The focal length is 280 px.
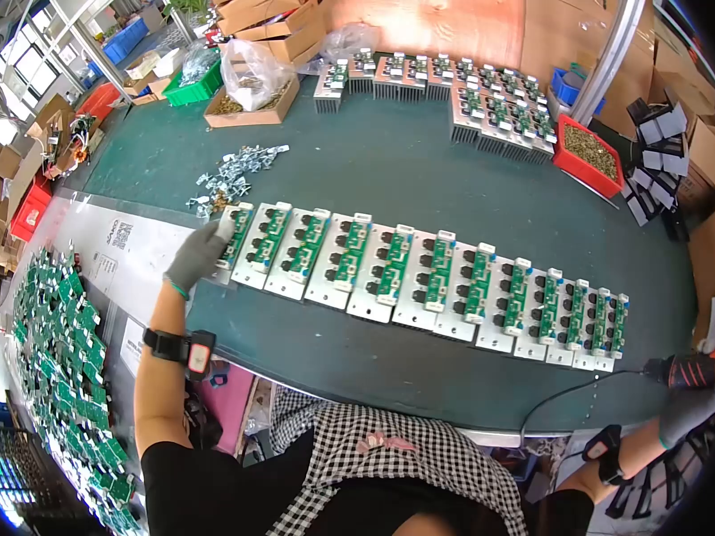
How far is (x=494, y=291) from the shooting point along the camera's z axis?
0.346m

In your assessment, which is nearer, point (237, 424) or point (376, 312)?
point (376, 312)

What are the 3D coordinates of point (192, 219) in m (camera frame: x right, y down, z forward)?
(-0.328, -0.096, 0.474)

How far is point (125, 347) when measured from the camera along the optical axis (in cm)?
40.5

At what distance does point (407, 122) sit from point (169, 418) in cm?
65.3

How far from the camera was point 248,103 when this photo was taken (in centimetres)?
47.2

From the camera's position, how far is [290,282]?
0.370m

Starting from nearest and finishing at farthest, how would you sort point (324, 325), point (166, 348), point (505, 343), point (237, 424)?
point (166, 348) < point (505, 343) < point (324, 325) < point (237, 424)

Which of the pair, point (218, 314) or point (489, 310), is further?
point (218, 314)

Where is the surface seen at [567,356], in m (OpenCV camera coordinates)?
(0.314, 0.133, 0.304)

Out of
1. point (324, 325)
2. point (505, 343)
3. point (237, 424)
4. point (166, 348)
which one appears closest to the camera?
point (166, 348)

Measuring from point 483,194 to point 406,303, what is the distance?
0.255 metres

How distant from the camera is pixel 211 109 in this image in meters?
0.549

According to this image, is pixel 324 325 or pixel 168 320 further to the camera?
pixel 324 325

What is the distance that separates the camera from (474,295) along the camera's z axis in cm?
33.7

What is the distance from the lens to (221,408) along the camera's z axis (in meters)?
0.744

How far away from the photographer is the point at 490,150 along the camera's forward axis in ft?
1.516

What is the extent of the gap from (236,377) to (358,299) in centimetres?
63.7

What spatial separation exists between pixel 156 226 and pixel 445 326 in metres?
0.598

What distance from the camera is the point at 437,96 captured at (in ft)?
1.719

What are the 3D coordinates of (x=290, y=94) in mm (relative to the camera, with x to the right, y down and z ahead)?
(-146, -392, 518)

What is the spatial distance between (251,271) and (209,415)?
67.3cm

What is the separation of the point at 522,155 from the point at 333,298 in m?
0.454
